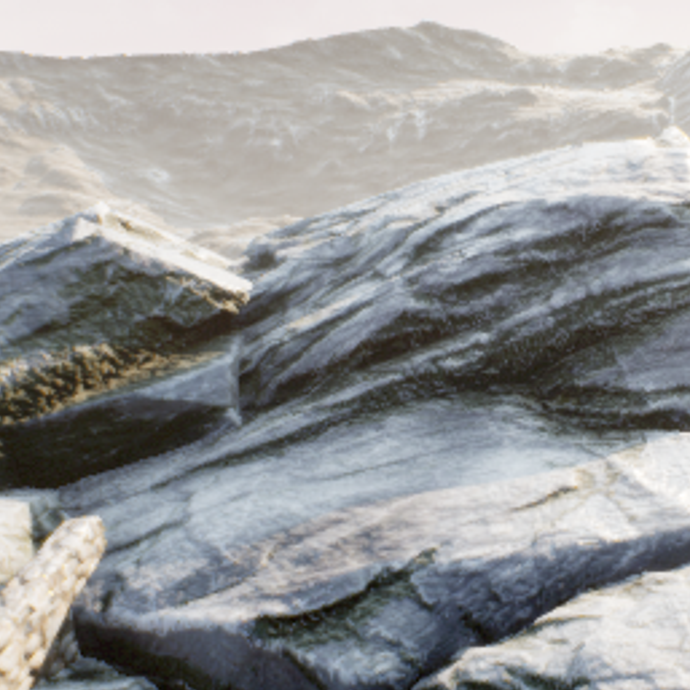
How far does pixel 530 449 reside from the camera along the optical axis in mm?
11484

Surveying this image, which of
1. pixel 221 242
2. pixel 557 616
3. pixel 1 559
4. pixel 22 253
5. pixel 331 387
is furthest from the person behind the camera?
pixel 221 242

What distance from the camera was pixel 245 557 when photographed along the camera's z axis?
10626mm

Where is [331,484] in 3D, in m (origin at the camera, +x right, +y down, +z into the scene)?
(-0.07, 1.83, 11.97)

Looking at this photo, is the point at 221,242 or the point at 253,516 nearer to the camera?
the point at 253,516

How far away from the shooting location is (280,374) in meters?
15.1

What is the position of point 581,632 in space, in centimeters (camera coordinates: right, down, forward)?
(210, 252, 749)

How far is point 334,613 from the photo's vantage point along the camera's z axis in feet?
30.2

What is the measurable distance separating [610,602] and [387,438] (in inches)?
214

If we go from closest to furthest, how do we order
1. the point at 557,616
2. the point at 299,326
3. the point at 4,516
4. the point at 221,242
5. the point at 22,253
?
the point at 557,616 < the point at 4,516 < the point at 299,326 < the point at 22,253 < the point at 221,242

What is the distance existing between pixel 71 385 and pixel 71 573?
4.95 m

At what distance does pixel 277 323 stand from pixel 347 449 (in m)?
4.92

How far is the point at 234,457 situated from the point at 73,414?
110 inches

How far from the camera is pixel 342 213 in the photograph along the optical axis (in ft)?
73.9

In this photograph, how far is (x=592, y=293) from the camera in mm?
13554

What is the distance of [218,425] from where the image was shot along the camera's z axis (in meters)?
14.8

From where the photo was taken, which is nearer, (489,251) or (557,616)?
(557,616)

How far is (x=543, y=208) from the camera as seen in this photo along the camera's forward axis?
15.6 metres

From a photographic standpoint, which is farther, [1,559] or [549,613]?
[1,559]

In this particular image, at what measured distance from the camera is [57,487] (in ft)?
49.6

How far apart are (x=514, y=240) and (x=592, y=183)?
9.77 feet

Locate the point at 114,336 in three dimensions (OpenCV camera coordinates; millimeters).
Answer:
(-3808, -210, 16349)

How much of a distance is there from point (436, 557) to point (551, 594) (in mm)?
1371
